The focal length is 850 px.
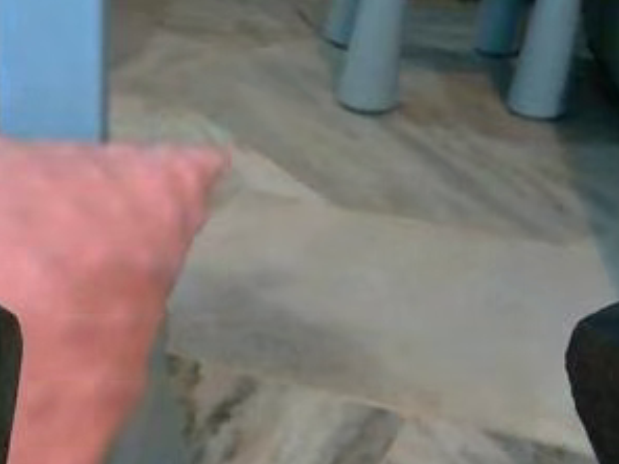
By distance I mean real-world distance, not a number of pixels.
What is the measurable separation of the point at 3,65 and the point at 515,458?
573mm

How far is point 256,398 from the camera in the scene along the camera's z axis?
774mm

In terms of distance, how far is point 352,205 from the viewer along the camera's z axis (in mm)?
1014

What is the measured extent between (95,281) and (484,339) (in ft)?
2.208

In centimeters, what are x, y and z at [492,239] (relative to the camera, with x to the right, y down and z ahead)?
(20.5, 1.0, 98.1)

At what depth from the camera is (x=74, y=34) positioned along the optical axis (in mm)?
334

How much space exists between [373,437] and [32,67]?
20.09 inches

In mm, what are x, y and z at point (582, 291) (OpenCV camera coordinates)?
(284, 64, 915)

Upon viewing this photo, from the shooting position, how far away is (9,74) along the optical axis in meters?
0.338

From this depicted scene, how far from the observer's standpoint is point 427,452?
0.744 meters

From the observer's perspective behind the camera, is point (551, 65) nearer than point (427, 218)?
No

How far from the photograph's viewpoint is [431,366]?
32.37 inches

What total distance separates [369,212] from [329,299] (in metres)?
0.167

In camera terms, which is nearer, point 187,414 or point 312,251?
point 187,414

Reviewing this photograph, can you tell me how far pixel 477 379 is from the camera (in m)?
0.814

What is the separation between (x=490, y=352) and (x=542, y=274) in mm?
137

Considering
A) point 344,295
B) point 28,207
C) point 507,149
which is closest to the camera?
point 28,207

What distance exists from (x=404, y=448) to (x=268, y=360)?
0.152 meters

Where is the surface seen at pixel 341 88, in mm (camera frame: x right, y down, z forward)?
(46, -203, 1240)

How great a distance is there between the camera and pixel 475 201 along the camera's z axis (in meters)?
1.041

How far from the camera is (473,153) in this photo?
3.752ft

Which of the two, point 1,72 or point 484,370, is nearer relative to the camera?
point 1,72

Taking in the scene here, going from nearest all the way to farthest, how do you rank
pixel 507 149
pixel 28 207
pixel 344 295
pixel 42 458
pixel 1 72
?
pixel 42 458 → pixel 28 207 → pixel 1 72 → pixel 344 295 → pixel 507 149
